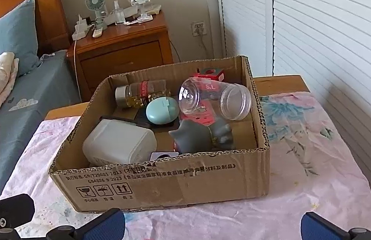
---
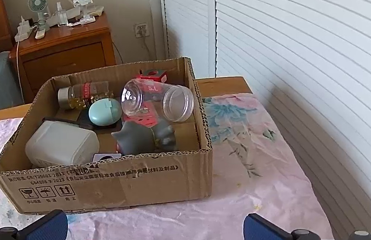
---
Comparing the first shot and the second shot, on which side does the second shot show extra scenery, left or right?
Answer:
Right
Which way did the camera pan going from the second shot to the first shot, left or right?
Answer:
Left
